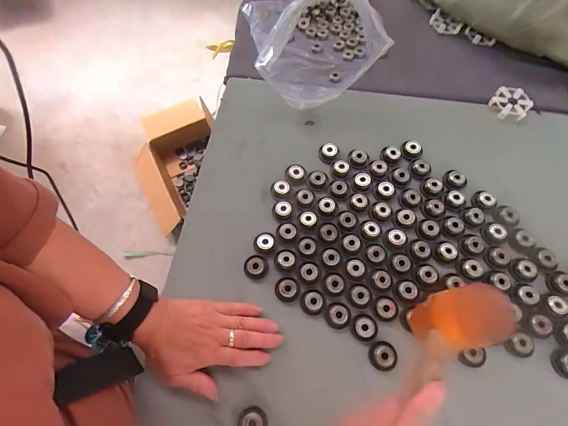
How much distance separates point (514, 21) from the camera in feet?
1.585

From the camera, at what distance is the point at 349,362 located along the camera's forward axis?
0.364m

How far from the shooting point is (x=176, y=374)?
0.335 m

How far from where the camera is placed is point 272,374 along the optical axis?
0.360m

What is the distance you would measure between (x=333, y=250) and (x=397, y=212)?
0.109m

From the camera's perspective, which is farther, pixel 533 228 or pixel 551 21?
pixel 551 21

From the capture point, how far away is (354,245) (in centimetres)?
41.1

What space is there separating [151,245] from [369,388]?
100.2cm

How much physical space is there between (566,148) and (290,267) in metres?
0.465

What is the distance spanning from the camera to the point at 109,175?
4.308ft

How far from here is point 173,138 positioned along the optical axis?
1325 millimetres

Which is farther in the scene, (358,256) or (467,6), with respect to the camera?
(467,6)

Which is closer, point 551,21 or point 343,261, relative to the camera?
point 343,261

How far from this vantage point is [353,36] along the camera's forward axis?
593mm

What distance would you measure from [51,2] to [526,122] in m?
2.381

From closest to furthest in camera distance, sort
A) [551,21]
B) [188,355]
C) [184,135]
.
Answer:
[188,355], [551,21], [184,135]

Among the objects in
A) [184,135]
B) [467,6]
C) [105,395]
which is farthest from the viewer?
[184,135]

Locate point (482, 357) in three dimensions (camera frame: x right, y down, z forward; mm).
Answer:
(230, 167, 356)

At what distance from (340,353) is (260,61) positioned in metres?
0.414

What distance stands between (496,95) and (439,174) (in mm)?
183

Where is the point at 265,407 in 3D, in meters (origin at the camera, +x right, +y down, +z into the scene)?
(-0.021, 0.219, 0.345)

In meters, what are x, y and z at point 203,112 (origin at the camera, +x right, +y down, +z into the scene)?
(-0.313, -0.393, 1.204)

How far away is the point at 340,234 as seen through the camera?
1.376 ft
